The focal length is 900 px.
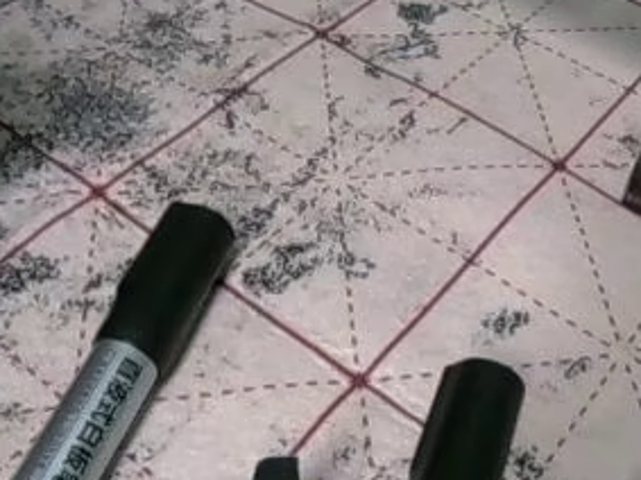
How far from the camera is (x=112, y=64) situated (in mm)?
309

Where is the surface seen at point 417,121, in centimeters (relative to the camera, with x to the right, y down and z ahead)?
(3.2, -3.9, 28.8)

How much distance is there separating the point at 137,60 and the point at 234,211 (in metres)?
0.079

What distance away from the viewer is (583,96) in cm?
29.7

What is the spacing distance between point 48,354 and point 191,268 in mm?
41

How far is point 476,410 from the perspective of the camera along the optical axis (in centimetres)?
20.2

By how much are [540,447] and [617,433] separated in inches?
0.78

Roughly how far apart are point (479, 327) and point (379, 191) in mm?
55

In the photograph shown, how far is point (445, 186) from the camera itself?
0.269 m

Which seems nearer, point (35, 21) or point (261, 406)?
point (261, 406)

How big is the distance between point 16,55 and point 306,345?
15.3 cm

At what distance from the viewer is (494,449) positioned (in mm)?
199

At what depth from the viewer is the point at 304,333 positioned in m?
0.237

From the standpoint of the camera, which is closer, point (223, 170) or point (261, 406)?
point (261, 406)

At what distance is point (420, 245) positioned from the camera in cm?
25.5

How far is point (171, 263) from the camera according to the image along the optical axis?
0.232 meters

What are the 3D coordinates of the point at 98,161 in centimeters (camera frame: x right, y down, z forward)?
(-6.6, -2.4, 27.9)

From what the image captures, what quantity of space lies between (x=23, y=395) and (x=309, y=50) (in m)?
0.149

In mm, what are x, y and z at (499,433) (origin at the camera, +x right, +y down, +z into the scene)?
(41, 44, 201)

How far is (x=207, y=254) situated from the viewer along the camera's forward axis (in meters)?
0.237
